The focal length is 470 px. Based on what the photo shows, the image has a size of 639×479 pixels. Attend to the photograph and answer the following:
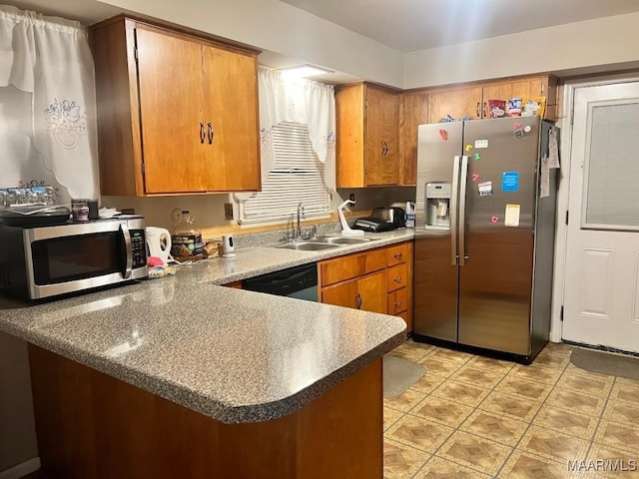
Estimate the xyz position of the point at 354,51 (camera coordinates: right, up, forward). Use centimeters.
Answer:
(27, 142, 356)

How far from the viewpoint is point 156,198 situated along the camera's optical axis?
2723mm

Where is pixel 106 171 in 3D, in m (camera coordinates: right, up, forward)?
(-1.09, 0.35, 2.41)

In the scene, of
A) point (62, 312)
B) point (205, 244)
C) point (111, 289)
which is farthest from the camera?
point (205, 244)

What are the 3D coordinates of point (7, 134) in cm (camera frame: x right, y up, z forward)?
(-138, 47, 209)

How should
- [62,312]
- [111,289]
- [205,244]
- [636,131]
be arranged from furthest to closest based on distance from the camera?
[636,131]
[205,244]
[111,289]
[62,312]

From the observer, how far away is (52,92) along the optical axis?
2168mm

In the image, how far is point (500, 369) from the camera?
336cm

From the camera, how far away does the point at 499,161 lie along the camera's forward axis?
132 inches

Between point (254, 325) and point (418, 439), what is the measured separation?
1.43 metres

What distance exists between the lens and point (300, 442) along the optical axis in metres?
1.19

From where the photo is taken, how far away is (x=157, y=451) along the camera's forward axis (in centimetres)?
155

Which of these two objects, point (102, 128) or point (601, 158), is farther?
point (601, 158)

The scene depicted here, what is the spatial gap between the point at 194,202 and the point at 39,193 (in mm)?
976

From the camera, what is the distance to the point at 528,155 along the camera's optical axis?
128 inches

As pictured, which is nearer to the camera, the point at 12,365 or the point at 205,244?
the point at 12,365

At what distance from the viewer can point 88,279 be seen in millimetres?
1957

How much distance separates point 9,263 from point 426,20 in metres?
2.92

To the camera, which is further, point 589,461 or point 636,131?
point 636,131

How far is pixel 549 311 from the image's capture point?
153 inches

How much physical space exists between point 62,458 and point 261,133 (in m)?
2.19

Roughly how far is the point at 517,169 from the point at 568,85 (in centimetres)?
100

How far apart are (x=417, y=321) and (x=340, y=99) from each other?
6.43 feet
